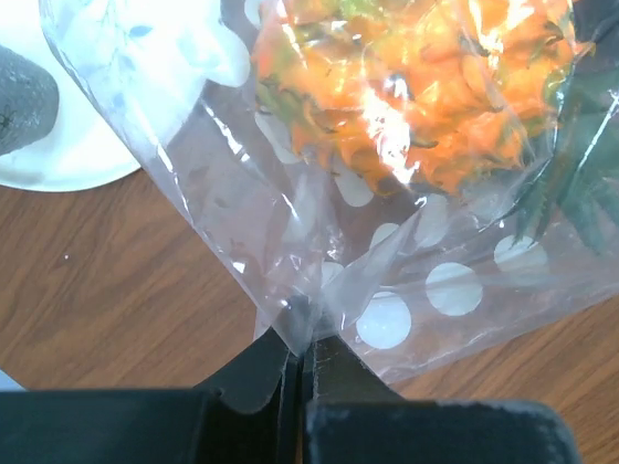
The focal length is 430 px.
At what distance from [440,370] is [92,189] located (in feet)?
0.817

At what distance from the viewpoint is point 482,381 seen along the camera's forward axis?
0.280m

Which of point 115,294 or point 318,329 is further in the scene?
point 115,294

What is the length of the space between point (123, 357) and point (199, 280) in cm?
8.0

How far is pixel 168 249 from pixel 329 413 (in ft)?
0.844

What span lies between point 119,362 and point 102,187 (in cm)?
12.0

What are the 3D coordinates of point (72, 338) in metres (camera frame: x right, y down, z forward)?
(-0.159, 0.072, 0.295)

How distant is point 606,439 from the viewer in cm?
28.3

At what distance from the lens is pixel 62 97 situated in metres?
0.247

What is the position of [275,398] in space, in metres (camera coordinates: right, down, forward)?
(-0.006, 0.028, 0.072)

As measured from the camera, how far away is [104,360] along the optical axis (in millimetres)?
298

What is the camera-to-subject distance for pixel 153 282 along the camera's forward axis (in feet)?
0.920

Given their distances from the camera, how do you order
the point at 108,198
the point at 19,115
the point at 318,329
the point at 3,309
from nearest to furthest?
the point at 318,329
the point at 19,115
the point at 108,198
the point at 3,309

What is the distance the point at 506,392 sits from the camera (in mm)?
281

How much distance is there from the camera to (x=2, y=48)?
0.714 ft

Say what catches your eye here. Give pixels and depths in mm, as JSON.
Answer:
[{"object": "grey cup", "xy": [6, 96], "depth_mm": 201}, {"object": "pale plate", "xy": [83, 156], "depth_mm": 254}]

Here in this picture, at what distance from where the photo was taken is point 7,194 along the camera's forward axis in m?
0.273

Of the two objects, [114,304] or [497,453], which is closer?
[497,453]
